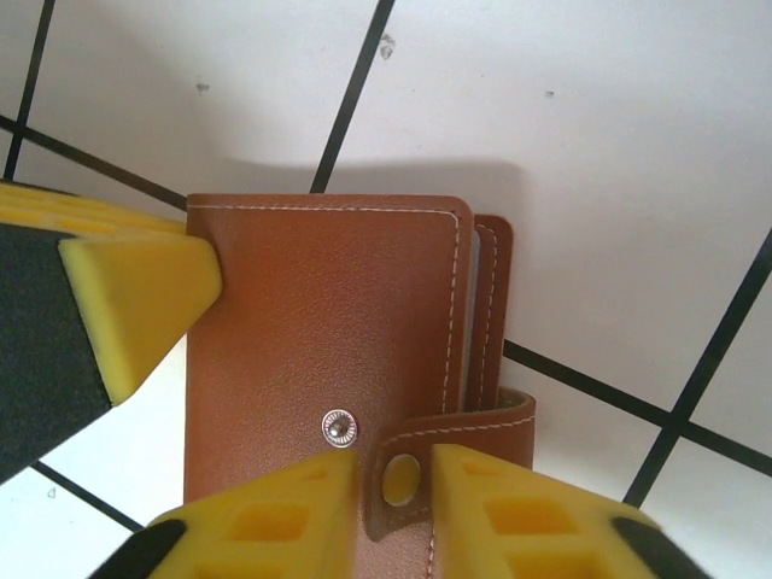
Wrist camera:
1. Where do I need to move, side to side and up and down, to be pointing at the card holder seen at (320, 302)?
left by 1.7 cm; up by 2.3 cm
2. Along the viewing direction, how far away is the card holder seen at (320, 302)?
10.7 cm
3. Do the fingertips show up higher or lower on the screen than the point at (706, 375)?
lower
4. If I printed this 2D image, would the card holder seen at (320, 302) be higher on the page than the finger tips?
yes
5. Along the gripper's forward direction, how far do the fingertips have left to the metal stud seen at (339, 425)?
1.5 cm
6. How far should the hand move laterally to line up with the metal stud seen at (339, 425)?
left by 1.2 cm
